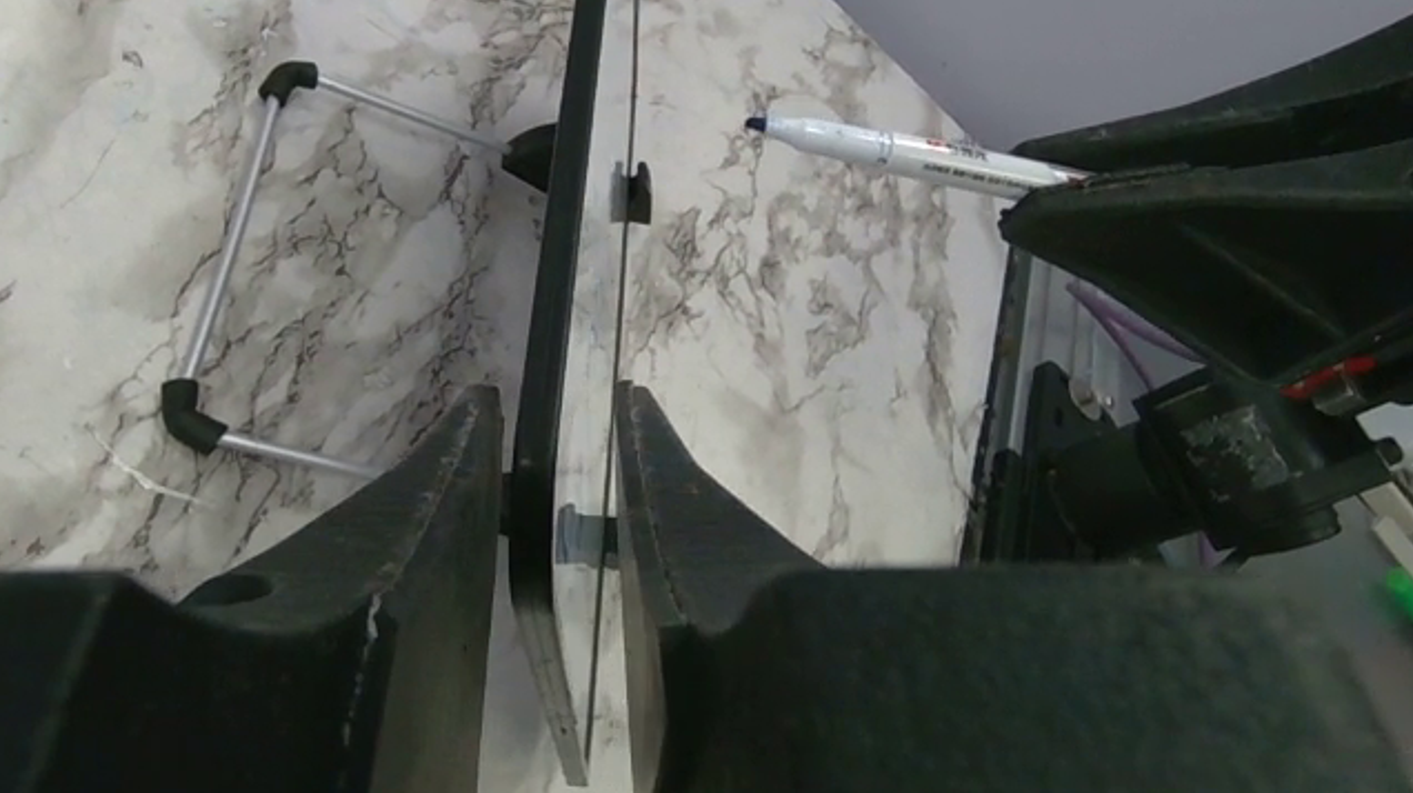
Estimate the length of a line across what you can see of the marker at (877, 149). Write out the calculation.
Actual size ≈ 7.4 cm
Endpoints: (747, 122), (1056, 186)
Size in the image = √((1056 − 747)² + (186 − 122)²) = 316 px
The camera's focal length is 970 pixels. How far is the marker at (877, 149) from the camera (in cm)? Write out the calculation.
Distance = focal length × actual size ÷ size in the image = 970 × 7.4 ÷ 316 = 22.7 cm
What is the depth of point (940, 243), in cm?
61.6
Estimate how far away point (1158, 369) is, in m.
0.710
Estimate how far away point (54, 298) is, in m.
0.287
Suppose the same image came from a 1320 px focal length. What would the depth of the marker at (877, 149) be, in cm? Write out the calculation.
Distance = focal length × actual size ÷ size in the image = 1320 × 7.4 ÷ 316 = 30.9 cm
